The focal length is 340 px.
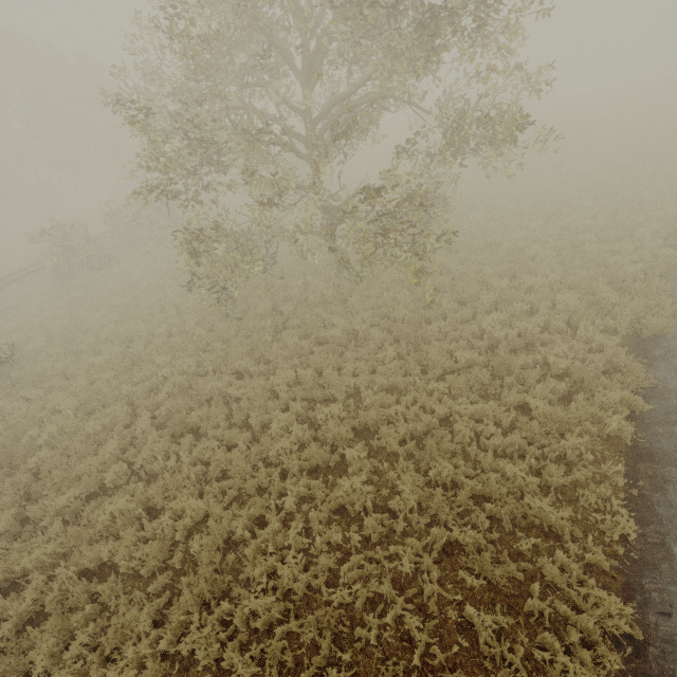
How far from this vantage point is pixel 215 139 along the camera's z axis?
869 centimetres

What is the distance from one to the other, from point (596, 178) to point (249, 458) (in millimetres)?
19918

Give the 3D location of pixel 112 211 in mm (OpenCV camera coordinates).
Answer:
(-13187, -7443, 19766)

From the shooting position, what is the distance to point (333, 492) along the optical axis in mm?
6188

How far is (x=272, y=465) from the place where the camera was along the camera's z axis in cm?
756

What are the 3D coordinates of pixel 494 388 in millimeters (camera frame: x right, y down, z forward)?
(3752, 1208, 8141)

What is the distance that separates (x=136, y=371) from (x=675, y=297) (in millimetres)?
16304

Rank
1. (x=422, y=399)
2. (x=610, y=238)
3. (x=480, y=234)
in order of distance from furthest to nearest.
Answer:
(x=480, y=234)
(x=610, y=238)
(x=422, y=399)

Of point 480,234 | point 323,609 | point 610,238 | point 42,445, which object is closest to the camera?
point 323,609

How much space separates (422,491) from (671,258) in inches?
436

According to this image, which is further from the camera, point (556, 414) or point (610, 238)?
point (610, 238)

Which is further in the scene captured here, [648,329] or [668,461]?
[648,329]

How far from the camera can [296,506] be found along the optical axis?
265 inches

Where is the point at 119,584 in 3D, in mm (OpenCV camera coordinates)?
(-3939, 4413, 6074)

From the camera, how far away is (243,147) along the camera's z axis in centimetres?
848

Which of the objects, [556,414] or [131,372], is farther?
[131,372]

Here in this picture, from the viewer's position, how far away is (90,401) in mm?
10258

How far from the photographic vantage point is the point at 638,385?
7172 mm

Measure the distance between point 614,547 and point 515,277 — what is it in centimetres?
863

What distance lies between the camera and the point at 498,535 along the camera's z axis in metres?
5.62

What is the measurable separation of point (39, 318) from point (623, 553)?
20666 mm

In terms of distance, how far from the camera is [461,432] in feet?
23.2
